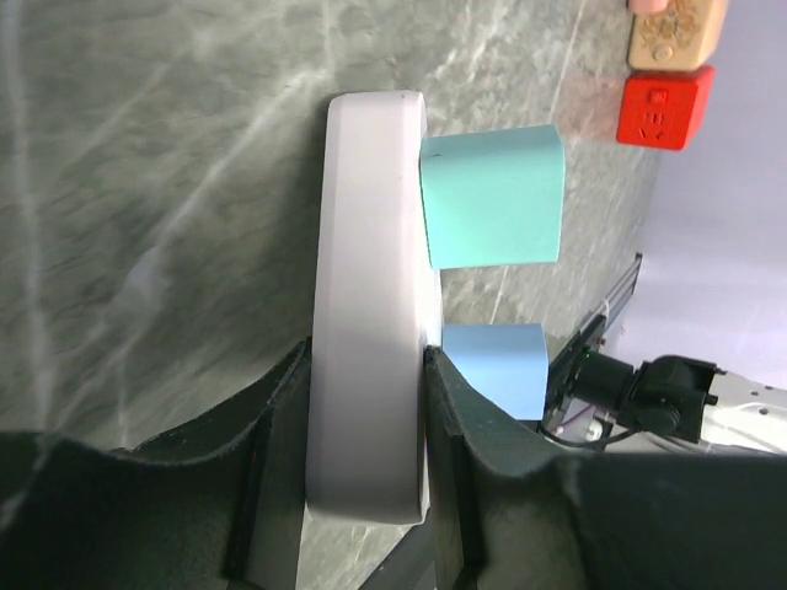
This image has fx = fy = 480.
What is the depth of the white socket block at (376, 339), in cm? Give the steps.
Physical size ≈ 12.6 cm
Edges: (364, 520), (393, 91)
Size in the image = √((393 - 364)² + (520 - 91)²) = 430 px
Depth = focal length · physical size / size in the image = 480 · 12.6 / 430 = 14.1 cm
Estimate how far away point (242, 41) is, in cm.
13.6
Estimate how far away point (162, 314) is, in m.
0.14
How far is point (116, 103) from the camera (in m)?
0.12
